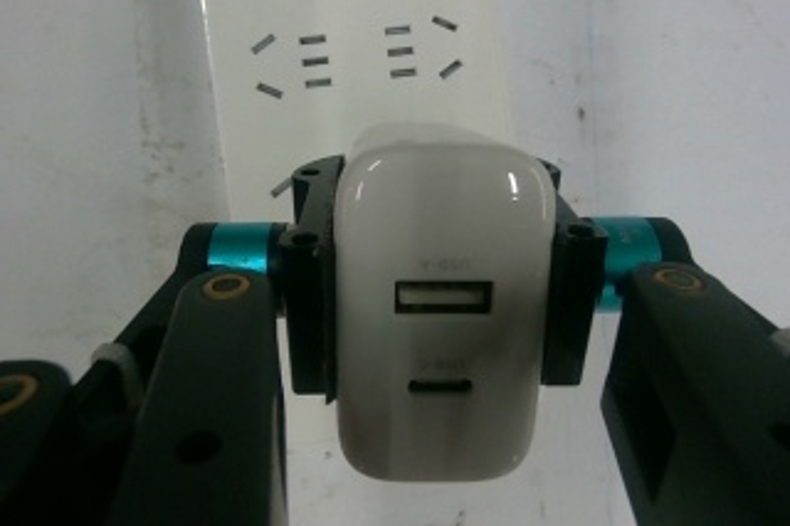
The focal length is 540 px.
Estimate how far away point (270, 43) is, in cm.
15.6
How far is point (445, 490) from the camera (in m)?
0.190
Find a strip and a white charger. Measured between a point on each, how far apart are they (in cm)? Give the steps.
Strip: pixel (349, 45), depth ≈ 15.7 cm
White charger: pixel (438, 314), depth ≈ 8.8 cm
Difference in the image plane ≈ 7.0 cm
Depth difference = 15.7 − 8.8 = 6.9 cm
Distance = √(difference in the image plane² + depth difference²) = √(7.0² + 6.9²) = 9.8 cm
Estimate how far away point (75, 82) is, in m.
0.180
